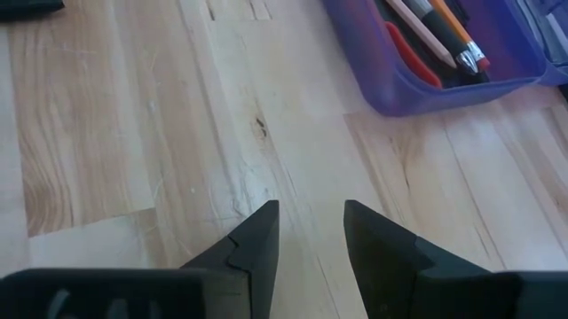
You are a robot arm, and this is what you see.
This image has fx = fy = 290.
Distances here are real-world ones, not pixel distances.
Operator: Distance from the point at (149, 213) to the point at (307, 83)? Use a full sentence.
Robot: Taking depth into account, the point at (307, 83) and the point at (149, 213) are 11.1 centimeters apart.
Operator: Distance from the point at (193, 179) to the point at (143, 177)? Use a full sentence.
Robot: Taking depth into account, the point at (143, 177) and the point at (193, 179) are 2.1 centimeters apart.
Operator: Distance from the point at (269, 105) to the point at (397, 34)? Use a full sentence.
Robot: Taking depth into account, the point at (397, 34) and the point at (269, 105) are 11.0 centimeters apart.
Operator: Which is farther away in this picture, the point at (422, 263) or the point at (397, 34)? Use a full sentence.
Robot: Between the point at (422, 263) and the point at (397, 34), the object deeper in the scene is the point at (397, 34).
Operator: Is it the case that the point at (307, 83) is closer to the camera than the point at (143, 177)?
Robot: Nope
